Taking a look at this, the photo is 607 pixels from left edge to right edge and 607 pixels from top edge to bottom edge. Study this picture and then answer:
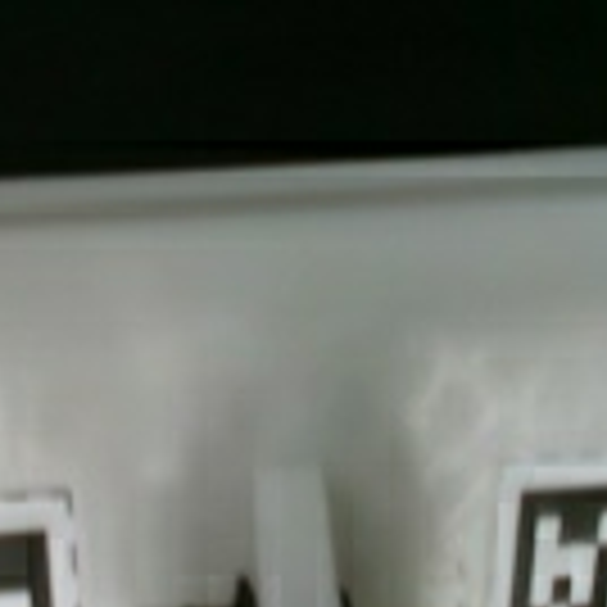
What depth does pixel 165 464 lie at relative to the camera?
2.88 inches

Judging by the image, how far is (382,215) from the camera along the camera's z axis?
0.233 feet

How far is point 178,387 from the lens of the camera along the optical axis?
7.2 cm

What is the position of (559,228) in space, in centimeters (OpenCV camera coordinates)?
(2.5, -0.4, 7.3)

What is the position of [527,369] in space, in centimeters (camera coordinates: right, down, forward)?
(2.3, 0.4, 7.5)

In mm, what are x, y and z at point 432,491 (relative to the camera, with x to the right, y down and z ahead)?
(14, 11, 77)

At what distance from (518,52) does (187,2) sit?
4.0 centimetres

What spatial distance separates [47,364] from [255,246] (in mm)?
22

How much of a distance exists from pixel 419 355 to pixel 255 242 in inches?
0.71

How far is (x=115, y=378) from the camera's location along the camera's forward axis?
0.071 m

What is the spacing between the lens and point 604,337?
7.6 cm

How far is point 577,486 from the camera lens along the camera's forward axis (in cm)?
7.9

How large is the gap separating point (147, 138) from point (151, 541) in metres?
0.028

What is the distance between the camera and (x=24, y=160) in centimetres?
8.4

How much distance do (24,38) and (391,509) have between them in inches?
2.01

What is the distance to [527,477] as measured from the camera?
0.078 m

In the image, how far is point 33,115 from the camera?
8.3 centimetres
